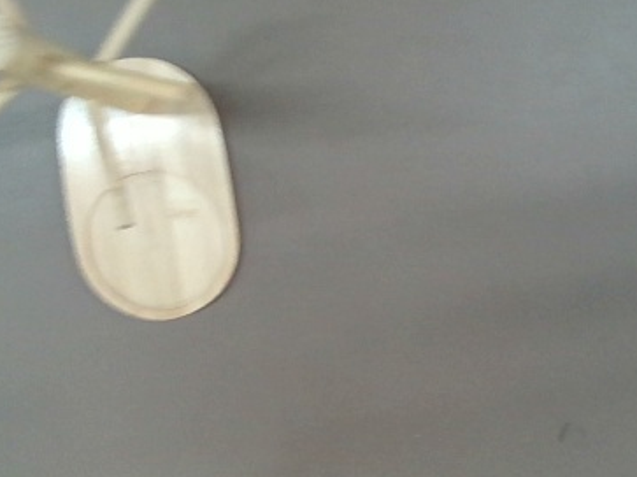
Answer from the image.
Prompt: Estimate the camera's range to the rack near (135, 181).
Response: 58 cm

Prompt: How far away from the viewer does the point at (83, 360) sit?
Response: 61 cm

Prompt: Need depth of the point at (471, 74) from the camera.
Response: 59 cm

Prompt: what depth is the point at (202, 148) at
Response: 58 cm

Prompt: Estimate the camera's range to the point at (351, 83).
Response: 59 cm

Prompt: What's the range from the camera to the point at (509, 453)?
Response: 63 cm

